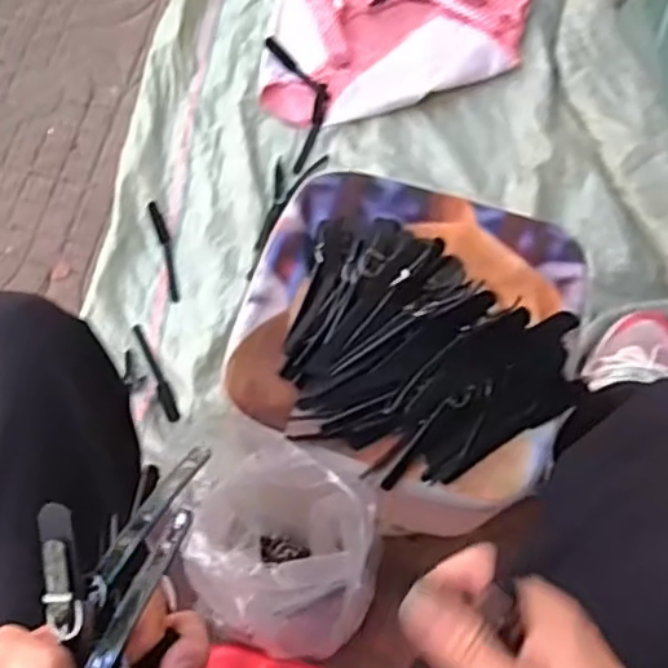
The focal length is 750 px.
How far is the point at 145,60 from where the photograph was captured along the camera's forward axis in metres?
1.05

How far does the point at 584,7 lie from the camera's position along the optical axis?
1060mm

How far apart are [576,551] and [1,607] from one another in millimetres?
315

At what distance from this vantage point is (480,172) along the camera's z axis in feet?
3.34

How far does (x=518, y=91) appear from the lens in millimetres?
1067

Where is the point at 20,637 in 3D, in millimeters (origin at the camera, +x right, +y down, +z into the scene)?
(-139, 134, 318)

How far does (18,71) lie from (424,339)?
0.81 metres

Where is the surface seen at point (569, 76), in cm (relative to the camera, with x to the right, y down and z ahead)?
(30.5, -34.4, 105.5)

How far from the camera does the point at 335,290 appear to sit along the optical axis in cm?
61.8

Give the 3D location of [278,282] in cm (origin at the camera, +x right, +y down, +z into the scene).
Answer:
(-5.1, -4.5, 64.9)

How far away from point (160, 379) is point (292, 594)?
411 millimetres

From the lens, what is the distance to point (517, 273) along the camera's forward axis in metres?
0.67

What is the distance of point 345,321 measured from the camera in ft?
1.96

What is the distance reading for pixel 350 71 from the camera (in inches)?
40.83

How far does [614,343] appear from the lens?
900 mm

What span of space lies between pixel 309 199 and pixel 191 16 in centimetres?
56.5

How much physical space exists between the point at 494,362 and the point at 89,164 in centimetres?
65.9

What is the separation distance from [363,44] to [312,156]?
0.18 meters
